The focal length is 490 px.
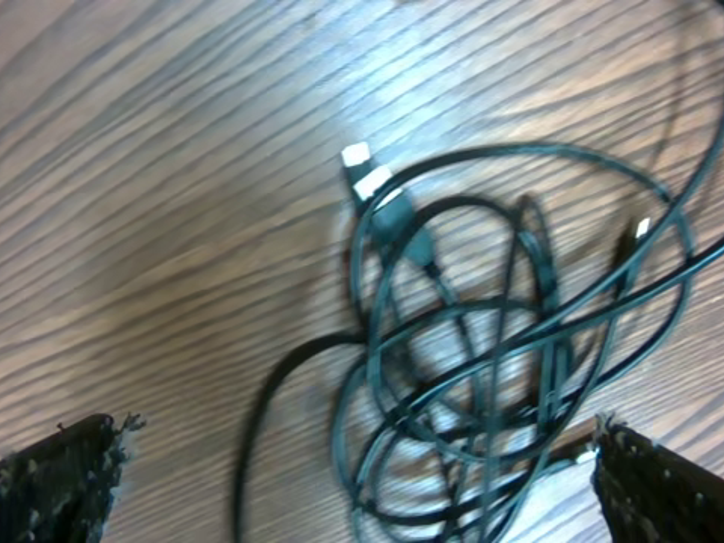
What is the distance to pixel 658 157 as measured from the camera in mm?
202

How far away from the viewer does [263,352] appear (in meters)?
0.204

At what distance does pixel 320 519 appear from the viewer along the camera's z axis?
0.733ft

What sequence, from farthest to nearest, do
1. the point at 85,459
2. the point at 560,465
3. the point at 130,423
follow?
the point at 560,465 → the point at 130,423 → the point at 85,459

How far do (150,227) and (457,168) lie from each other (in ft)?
0.402

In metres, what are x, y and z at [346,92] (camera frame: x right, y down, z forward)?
(-0.006, -0.068, 0.186)

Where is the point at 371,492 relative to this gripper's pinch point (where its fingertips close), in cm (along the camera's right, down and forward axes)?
(0.5, 6.7, 12.8)

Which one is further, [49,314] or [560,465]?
[560,465]

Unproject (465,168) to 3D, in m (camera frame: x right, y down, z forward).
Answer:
(0.041, -0.041, 0.195)

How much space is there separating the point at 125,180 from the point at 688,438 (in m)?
0.276

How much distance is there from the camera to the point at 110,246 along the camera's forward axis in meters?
0.190

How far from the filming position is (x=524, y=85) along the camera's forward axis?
19.1 cm

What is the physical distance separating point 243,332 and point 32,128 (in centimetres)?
10.8

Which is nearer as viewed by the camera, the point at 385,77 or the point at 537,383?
the point at 385,77

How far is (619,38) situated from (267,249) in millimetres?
161

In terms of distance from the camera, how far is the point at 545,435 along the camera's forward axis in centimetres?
21.7

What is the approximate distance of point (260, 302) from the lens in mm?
200

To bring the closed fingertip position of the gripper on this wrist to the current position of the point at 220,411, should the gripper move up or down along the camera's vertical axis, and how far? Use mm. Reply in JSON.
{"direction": "down", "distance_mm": 25}

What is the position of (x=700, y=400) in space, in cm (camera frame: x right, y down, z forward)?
(16.0, 6.1, 22.9)

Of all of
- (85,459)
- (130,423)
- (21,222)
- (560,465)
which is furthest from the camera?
(560,465)

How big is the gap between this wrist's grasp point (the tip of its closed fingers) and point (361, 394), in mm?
118

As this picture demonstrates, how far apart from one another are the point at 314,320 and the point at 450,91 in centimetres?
10.6

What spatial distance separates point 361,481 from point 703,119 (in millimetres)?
213

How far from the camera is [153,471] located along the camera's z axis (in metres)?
0.211

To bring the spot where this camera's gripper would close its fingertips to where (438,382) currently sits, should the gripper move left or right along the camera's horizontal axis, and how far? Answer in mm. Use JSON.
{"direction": "right", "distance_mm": 32}

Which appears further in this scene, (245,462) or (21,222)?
(245,462)

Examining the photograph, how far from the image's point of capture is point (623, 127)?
0.649 ft
